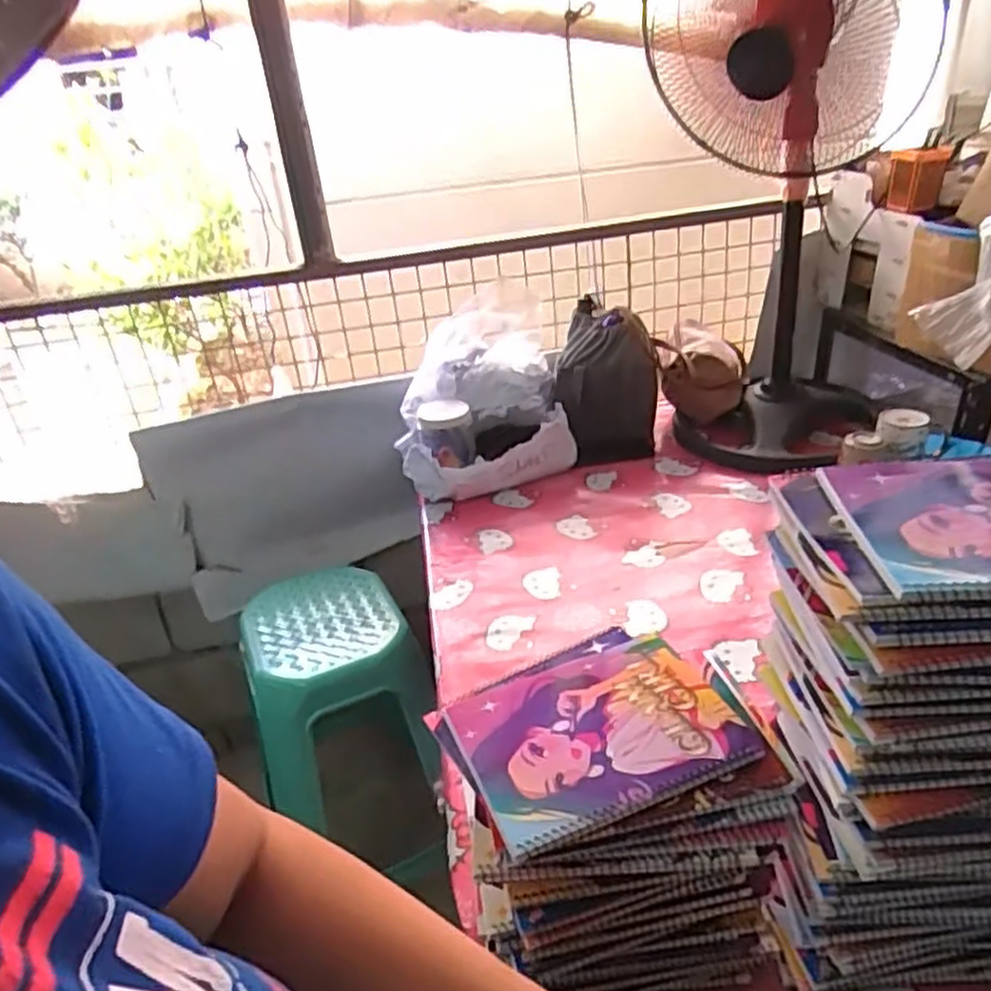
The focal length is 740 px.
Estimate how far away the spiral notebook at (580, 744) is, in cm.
58.6
